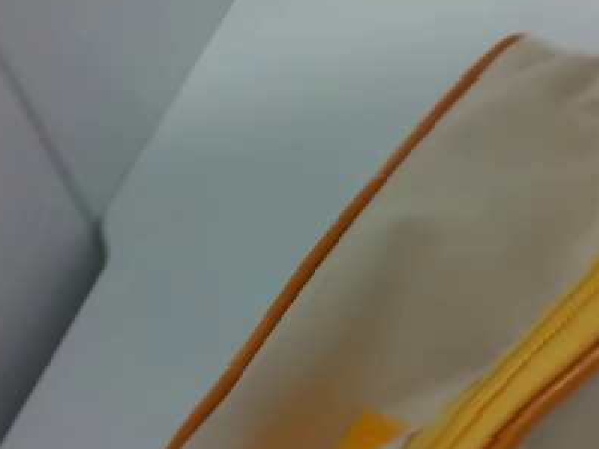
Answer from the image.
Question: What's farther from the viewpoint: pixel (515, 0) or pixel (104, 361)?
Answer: Pixel (515, 0)

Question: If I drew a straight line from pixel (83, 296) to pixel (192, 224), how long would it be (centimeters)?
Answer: 7.4cm

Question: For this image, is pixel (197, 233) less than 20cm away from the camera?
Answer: No

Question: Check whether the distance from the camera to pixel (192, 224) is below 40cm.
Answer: No

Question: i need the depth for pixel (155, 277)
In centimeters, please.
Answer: 46.6cm

